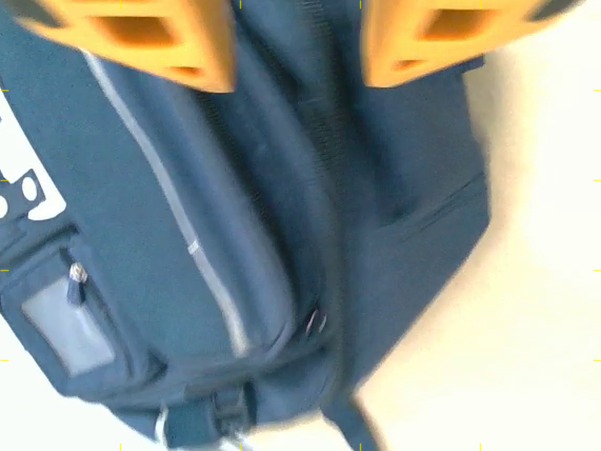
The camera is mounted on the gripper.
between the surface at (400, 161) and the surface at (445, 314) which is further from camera surface at (445, 314)
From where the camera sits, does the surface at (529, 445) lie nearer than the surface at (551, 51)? no
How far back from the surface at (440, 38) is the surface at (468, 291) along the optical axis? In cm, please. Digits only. 11.4
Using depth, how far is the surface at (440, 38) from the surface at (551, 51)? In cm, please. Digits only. 10.8
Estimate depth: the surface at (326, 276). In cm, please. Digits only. 15.2
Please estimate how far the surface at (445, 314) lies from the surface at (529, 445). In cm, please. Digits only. 6.6
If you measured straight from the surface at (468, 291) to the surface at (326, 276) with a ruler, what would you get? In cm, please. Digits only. 7.5
